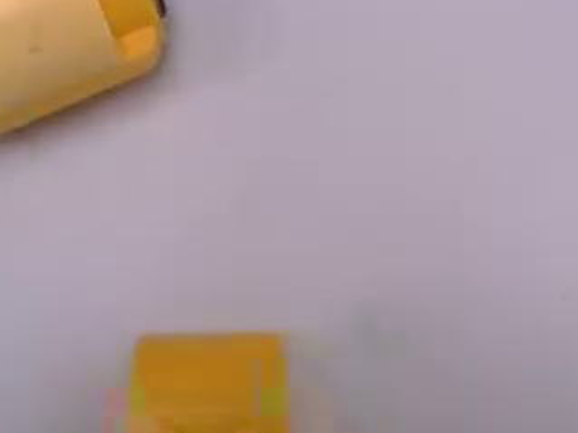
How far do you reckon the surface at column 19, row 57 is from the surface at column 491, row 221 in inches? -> 4.5
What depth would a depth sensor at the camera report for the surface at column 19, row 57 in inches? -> 5.5
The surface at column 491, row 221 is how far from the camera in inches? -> 6.8
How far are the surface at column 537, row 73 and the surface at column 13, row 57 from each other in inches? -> 5.0
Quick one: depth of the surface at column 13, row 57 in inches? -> 5.4
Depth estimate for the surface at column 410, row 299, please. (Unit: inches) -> 6.6
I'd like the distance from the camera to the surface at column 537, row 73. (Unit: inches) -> 7.2
